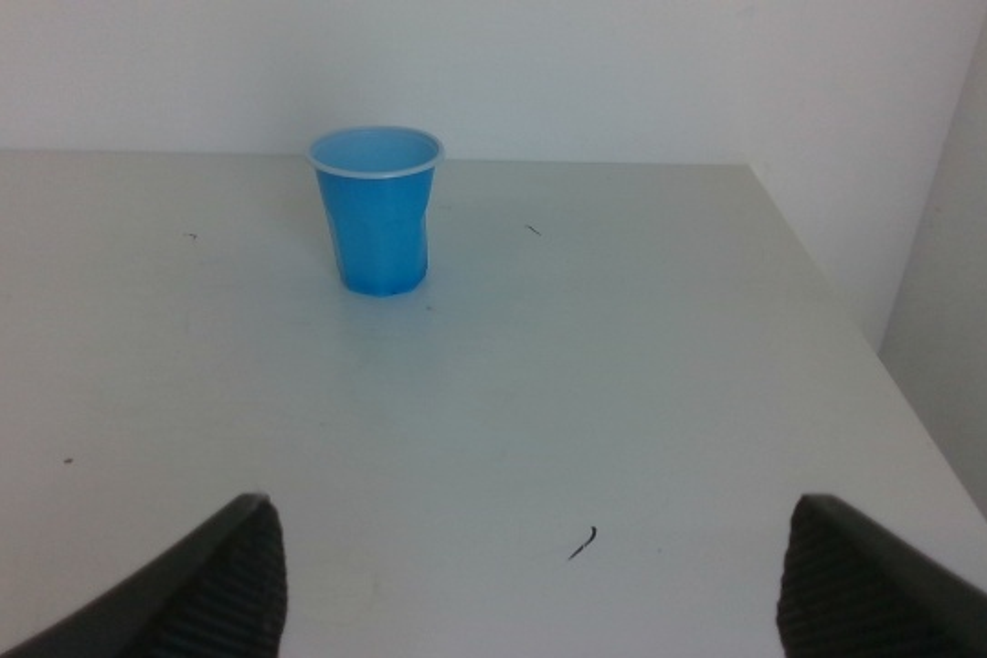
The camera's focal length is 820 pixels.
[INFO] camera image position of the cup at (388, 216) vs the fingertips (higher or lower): Higher.
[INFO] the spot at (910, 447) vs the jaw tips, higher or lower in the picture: Higher.
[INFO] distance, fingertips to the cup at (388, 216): 0.324 m.
